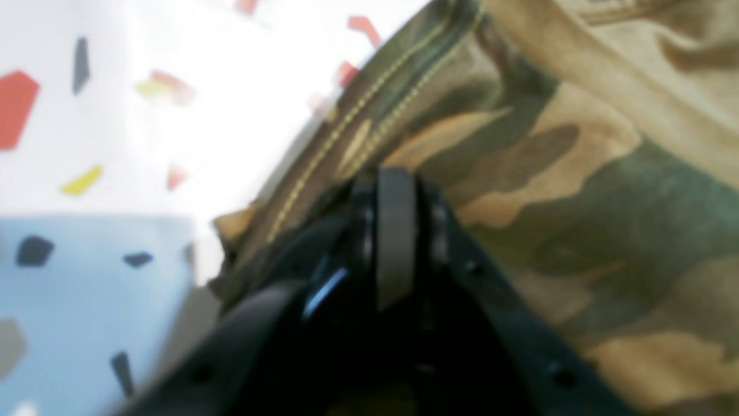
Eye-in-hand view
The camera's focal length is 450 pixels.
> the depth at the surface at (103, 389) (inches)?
Estimated at 4 inches.
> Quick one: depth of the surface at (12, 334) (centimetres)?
10 centimetres or so.
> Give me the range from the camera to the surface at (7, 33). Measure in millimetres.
It's roughly 118 millimetres from the lens.
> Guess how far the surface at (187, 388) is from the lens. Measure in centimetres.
That's 6 centimetres.
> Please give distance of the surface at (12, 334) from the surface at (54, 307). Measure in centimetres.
Approximately 1 centimetre.
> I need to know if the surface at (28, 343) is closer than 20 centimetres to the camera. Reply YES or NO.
YES
